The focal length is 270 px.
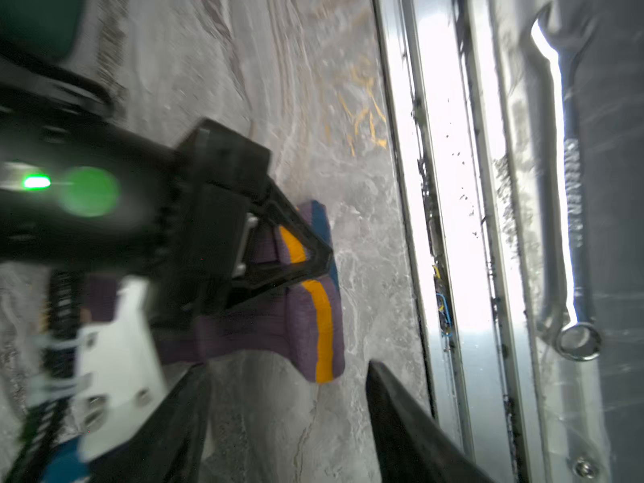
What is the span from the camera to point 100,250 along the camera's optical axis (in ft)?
0.288

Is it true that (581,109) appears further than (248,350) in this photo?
No

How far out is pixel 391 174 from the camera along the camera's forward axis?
0.179 metres

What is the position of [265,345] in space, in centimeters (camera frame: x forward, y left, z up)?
(19.6, 4.2, -7.0)

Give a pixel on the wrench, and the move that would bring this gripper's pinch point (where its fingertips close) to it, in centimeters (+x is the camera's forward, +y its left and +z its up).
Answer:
[562,188], offset (6.5, -13.9, 7.3)

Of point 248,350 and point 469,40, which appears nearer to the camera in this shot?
point 469,40

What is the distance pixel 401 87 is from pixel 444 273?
11.2cm

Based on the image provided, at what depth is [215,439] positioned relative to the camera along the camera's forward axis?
0.727 feet

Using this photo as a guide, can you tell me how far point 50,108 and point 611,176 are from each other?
0.832ft

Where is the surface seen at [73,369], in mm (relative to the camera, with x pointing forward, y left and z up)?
(101, 101, -49)

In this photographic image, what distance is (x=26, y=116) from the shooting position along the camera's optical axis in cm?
7.2

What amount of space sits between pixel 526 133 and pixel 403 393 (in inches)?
6.05

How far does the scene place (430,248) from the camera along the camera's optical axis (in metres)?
0.182

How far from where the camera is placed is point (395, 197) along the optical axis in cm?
18.1

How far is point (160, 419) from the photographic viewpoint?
0.065 meters

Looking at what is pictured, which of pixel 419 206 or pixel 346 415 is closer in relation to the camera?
pixel 419 206

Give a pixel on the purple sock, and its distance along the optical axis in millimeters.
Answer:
[302, 326], 164 millimeters

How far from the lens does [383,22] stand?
0.550ft

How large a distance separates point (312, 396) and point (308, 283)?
93 millimetres

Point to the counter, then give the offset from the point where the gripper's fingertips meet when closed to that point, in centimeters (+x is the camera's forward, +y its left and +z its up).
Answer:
[286,125], offset (8.6, 1.3, 12.1)
